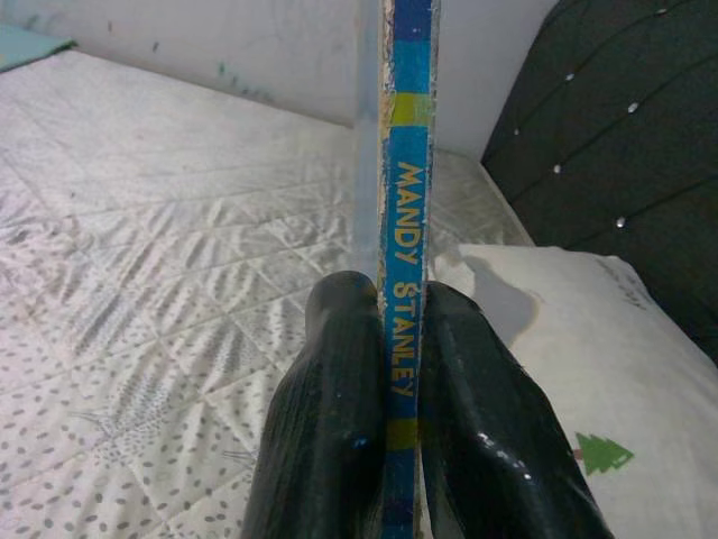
From the lens, point (x=228, y=316) is about 62.4 centimetres away.
The camera's distance to point (x=192, y=308) comes out to 61.6 centimetres.
In camera coordinates, point (x=80, y=190) has a depth of 75.7 centimetres.
When point (x=672, y=39) and point (x=219, y=108) are compared by camera distance, the farther is point (x=219, y=108).
Point (x=223, y=280) and point (x=235, y=438) differ in depth, and the closer of them is point (x=235, y=438).
distance from point (x=219, y=108) to point (x=672, y=39) is roughly 103.0 centimetres
